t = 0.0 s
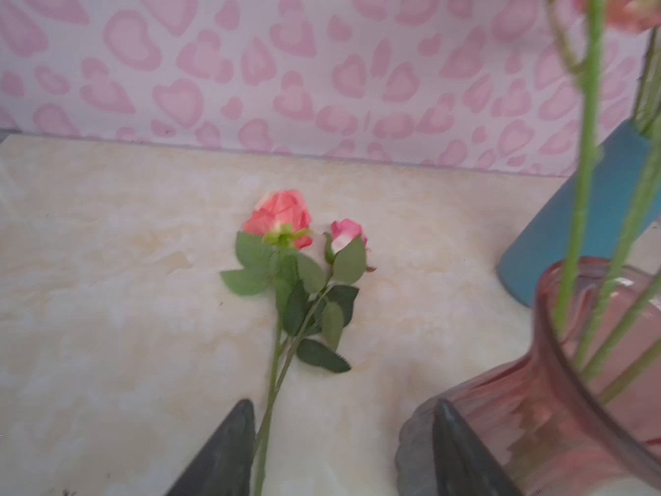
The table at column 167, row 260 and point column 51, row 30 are 13.2 inches apart.
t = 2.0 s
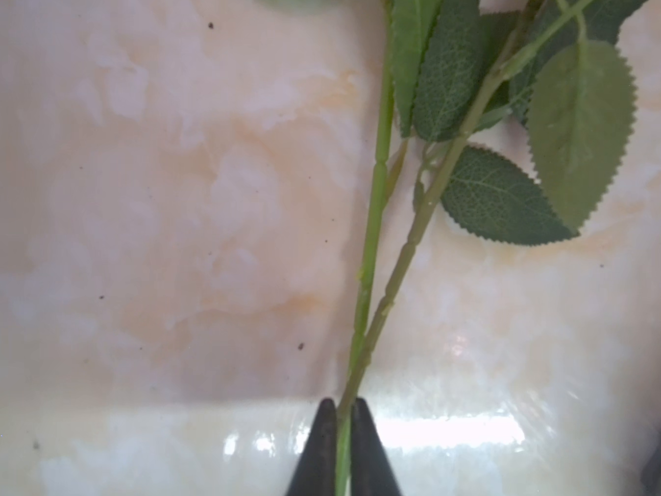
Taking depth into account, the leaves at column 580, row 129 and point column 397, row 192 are 2.2 inches apart.
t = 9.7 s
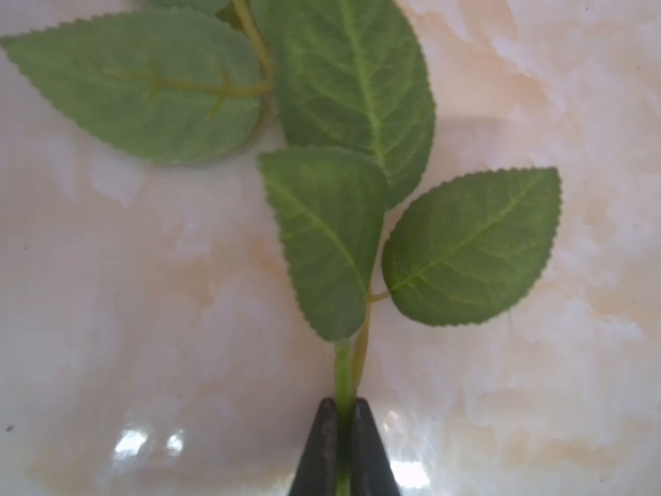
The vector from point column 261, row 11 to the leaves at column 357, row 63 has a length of 1.1 inches.
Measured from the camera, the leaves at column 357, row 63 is 2.8 inches away.
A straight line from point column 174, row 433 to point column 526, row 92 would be 5.5 inches long.
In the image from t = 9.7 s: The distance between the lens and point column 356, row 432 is 3.1 inches.
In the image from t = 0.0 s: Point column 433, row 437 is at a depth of 3.7 inches.
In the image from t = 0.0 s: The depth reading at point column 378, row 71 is 20.2 inches.
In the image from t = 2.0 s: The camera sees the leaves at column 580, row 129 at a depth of 3.4 inches.
